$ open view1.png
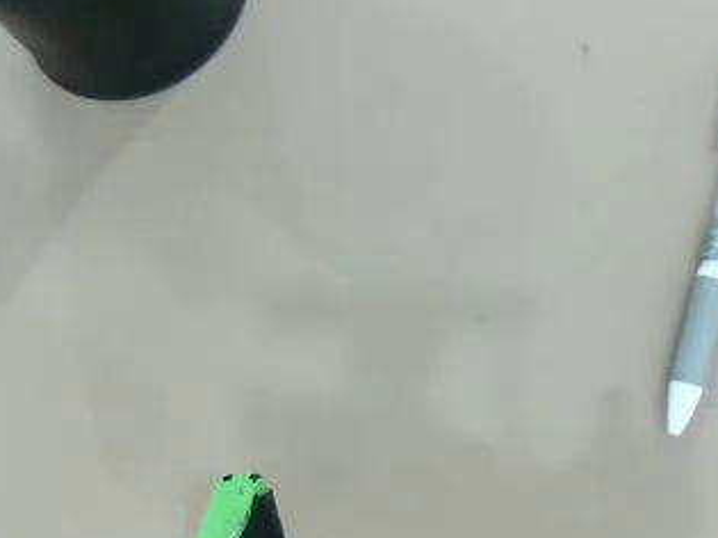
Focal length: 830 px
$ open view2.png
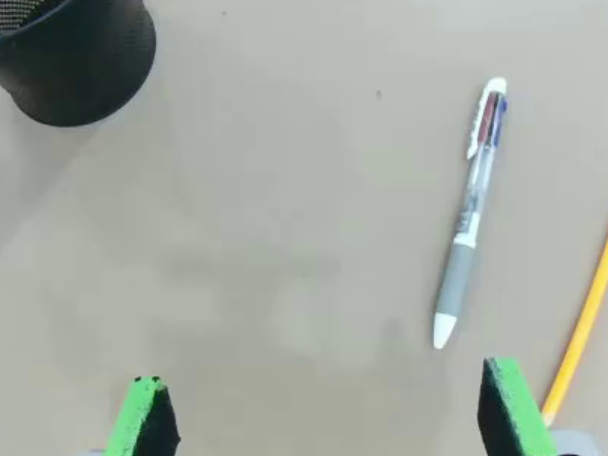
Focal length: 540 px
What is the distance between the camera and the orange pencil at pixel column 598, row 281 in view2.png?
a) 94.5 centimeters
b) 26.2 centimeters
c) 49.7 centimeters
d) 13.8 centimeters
b
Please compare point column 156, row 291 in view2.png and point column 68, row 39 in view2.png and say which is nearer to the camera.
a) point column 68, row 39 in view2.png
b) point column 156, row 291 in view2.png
a
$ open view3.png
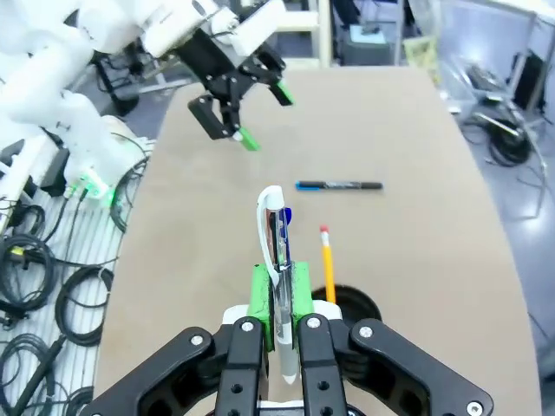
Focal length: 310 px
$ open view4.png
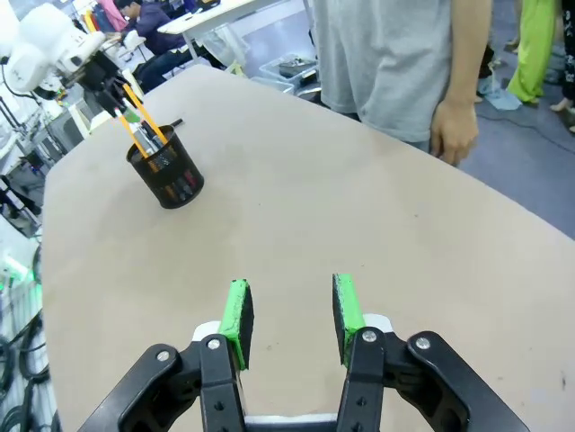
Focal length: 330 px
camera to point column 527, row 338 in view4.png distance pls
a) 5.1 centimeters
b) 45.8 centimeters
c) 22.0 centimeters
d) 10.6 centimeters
c
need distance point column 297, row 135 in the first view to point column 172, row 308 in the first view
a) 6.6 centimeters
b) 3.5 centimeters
a
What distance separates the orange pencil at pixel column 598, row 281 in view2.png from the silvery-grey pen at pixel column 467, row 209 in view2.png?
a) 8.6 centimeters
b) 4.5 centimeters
a
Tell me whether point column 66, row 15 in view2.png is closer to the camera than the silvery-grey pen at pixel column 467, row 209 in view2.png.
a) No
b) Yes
b
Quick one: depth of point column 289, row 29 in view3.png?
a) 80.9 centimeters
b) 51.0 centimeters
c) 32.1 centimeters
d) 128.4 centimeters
d
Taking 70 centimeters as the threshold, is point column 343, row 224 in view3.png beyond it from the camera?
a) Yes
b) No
b
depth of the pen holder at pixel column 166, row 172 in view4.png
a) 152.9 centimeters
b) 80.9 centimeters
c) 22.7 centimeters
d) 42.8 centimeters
d
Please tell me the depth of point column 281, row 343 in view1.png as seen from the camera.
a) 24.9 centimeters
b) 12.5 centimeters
a
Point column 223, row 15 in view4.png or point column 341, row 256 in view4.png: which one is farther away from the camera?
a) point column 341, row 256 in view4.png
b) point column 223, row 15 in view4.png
b
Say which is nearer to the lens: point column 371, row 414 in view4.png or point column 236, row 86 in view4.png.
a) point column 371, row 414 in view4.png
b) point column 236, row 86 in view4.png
a
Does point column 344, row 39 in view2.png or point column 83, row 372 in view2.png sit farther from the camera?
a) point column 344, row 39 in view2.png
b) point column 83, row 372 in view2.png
a
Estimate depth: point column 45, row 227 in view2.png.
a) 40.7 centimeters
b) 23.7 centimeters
b
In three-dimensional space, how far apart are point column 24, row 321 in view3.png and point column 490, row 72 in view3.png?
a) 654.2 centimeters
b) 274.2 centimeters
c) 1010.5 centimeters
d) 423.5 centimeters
b
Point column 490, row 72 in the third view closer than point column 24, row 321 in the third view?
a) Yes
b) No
b
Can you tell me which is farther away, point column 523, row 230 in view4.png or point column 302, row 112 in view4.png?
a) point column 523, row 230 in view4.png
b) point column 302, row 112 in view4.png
b
